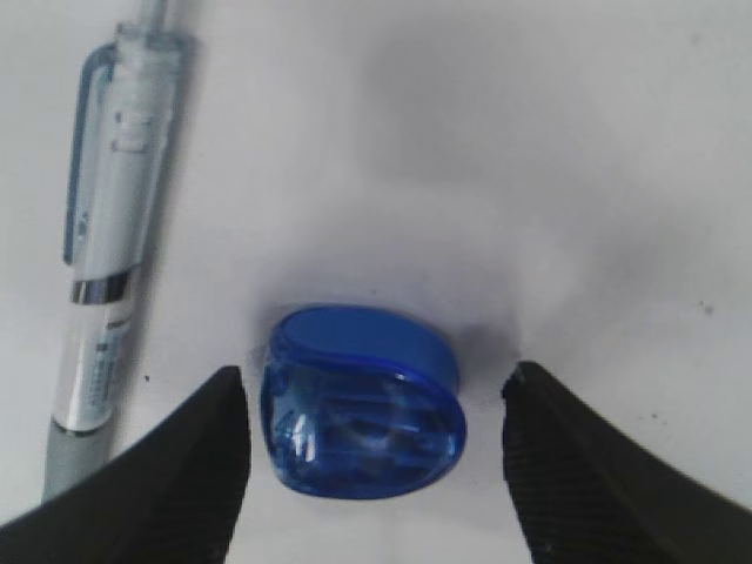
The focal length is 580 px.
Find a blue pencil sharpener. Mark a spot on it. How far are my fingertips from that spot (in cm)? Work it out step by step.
Where the fingertips would meet: pixel (373, 380), depth ≈ 12.1 cm
Blue pencil sharpener: pixel (358, 405), depth ≈ 10.9 cm
Ahead = object depth - fingertip depth = 10.9 - 12.1 = -1.2 cm
Right of the fingertips ≈ -0.3 cm
Down from the fingertips ≈ 0.2 cm
Distance = √(ahead² + right² + down²) = √((-1.2)² + (-0.3)² + 0.2²) = 1.3 cm
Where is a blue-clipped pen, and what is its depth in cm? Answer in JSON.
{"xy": [112, 270], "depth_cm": 10.8}
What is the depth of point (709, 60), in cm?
9.5
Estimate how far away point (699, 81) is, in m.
0.096
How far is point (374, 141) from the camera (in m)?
0.103
